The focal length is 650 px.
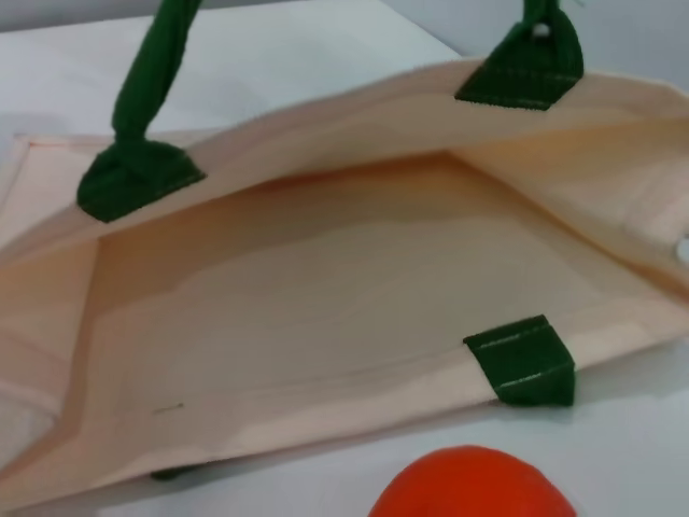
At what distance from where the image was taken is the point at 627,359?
0.335 m

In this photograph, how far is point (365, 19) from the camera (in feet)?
2.367

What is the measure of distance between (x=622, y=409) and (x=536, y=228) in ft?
0.402

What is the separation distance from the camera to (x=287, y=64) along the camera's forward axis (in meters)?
0.622

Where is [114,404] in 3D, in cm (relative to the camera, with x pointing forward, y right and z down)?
(29.3, -10.6, 6.4)

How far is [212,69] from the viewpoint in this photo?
60.2cm

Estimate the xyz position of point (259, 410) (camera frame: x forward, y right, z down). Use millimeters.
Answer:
(291, -41, 67)

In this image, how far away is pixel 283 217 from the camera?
0.400 meters

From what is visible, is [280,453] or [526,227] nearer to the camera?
[280,453]

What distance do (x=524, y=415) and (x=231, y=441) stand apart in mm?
135

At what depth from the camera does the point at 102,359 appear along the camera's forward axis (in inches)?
12.26

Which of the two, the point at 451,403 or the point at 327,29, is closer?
the point at 451,403

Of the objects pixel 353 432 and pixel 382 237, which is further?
pixel 382 237

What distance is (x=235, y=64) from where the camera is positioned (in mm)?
617

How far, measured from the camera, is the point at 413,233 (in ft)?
1.289

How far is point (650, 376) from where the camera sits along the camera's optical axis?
32.8cm

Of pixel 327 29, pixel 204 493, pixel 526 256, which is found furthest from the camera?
pixel 327 29

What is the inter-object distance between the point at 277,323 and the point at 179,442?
8.0cm

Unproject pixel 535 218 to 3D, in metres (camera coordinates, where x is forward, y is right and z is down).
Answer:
(0.400, 0.112, -0.026)

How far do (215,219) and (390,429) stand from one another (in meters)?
0.172

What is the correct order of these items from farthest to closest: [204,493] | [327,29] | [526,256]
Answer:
[327,29] > [526,256] > [204,493]

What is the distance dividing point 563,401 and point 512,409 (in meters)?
0.026

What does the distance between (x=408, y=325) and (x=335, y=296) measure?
0.143ft
